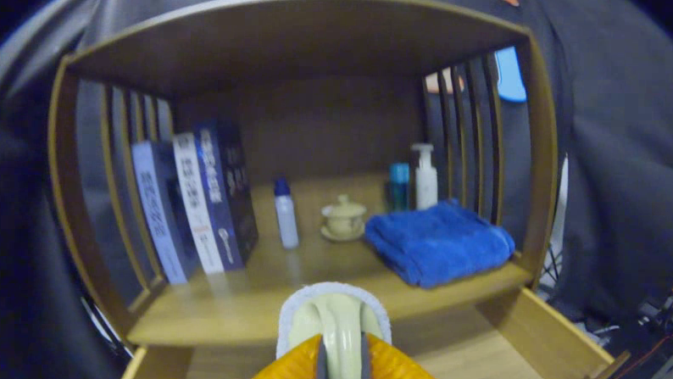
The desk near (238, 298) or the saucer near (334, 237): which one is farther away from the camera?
the saucer
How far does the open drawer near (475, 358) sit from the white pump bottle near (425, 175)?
37.4 centimeters
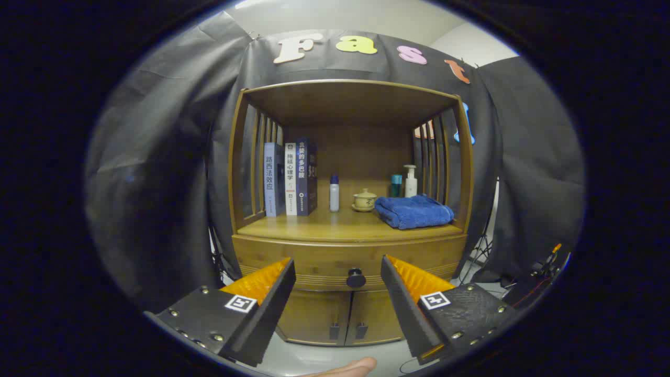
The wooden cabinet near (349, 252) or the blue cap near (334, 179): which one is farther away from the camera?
the blue cap
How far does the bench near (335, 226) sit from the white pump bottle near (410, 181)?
34.3 centimeters
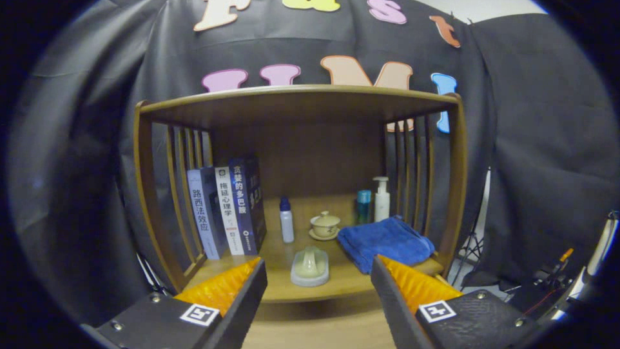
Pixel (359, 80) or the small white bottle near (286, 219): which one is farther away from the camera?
pixel (359, 80)
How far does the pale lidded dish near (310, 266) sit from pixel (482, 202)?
110.5 centimeters
